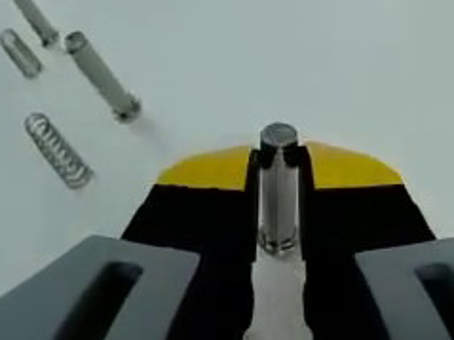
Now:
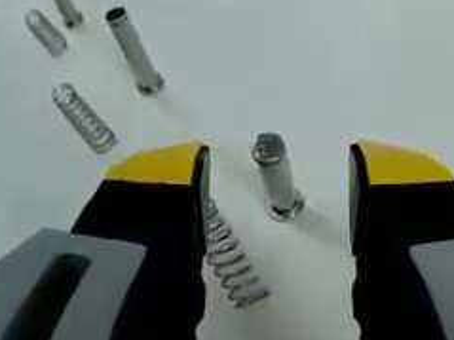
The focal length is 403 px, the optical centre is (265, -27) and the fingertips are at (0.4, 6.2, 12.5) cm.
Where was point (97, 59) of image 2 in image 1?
[71, 83]
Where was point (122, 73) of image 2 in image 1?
[96, 98]
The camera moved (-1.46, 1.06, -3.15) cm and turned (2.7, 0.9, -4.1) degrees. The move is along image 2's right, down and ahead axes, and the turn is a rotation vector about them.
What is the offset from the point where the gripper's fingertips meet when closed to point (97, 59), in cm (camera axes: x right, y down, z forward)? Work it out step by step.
Same point in image 1: (71, 83)
Lens distortion: too large to triangulate
Estimated depth ~ 25.0 cm
Right of the camera ~ -11.3 cm
Down from the camera ~ 5.8 cm
Offset = (right, down, depth) - fingertips = (-11.3, 5.8, 25.0) - (0.4, 6.2, 12.5) = (-11.7, -0.4, 12.5) cm
Would the fingertips close on that exact spot? no
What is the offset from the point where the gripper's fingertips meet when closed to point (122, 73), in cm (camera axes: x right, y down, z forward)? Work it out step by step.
Same point in image 1: (96, 98)
Lens distortion: too large to triangulate
Estimated depth ~ 23.8 cm
Right of the camera ~ -9.1 cm
Down from the camera ~ 6.3 cm
Offset = (right, down, depth) - fingertips = (-9.1, 6.3, 23.8) - (0.4, 6.2, 12.5) = (-9.5, 0.1, 11.3) cm
Would the fingertips close on that exact spot? no
